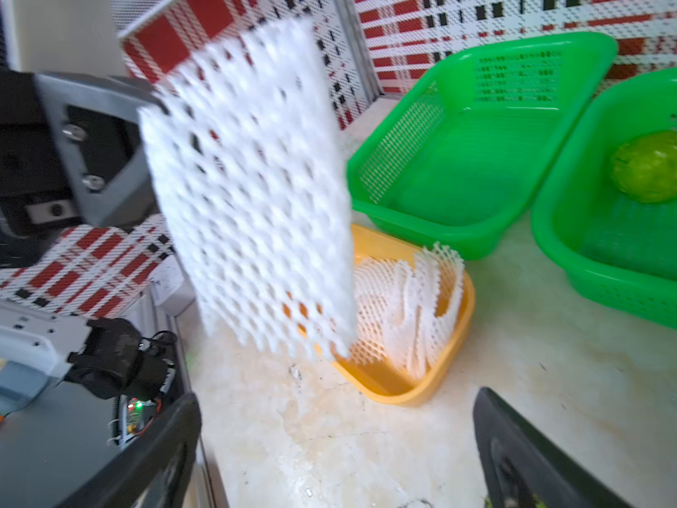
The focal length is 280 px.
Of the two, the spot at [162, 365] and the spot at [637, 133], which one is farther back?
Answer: From the camera's viewpoint, the farther of the spot at [162, 365] and the spot at [637, 133] is the spot at [162, 365].
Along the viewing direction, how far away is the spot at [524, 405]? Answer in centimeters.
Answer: The spot at [524, 405] has a depth from the camera of 27.8 cm.
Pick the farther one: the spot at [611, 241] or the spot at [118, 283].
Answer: In terms of distance to the camera, between the spot at [611, 241] and the spot at [118, 283] the larger belongs to the spot at [118, 283].
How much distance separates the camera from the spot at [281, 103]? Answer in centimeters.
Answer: The camera is separated from the spot at [281, 103] by 7.4 cm.
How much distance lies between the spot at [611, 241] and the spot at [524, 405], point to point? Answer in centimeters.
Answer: A straight line from the spot at [611, 241] to the spot at [524, 405] would be 19.9 cm long.
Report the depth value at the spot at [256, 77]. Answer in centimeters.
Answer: In this image, the depth of the spot at [256, 77] is roughly 7.4 cm.
